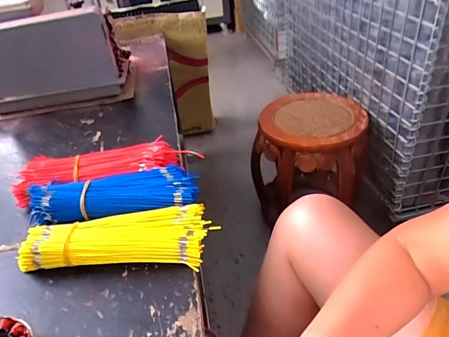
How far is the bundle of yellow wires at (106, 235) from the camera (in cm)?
50.1
